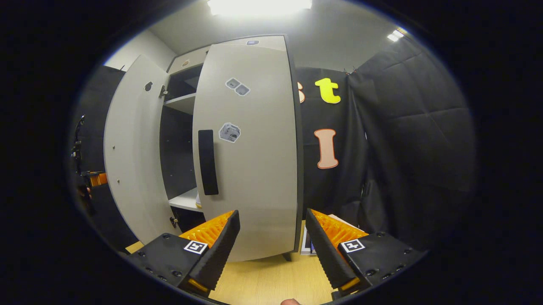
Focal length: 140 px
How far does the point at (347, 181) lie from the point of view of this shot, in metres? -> 0.910 metres.
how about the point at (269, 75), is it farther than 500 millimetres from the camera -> Nope.
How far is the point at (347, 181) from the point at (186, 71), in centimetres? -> 125.8 centimetres.
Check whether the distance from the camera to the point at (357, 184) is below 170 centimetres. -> Yep.
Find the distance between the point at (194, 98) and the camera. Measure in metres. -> 0.394 metres.
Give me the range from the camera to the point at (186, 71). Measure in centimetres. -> 37.0 centimetres.
